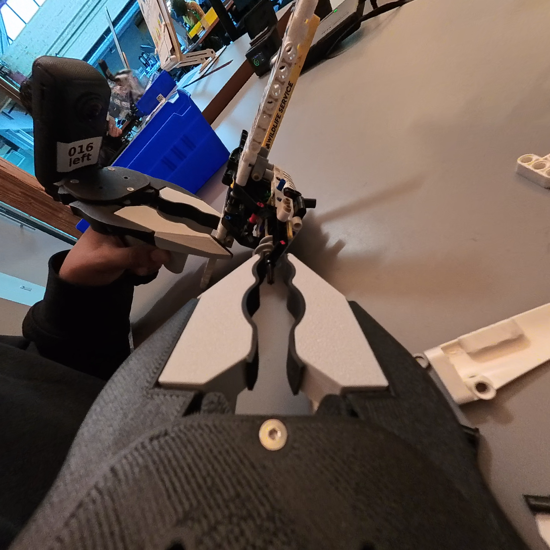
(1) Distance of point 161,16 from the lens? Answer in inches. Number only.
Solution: 31.4
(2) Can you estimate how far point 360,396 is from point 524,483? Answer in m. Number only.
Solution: 0.089
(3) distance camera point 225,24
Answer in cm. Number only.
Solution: 116.9
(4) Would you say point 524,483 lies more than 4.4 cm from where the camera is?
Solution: yes
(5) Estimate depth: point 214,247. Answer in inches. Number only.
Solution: 8.0
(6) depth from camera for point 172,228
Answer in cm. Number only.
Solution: 19.8
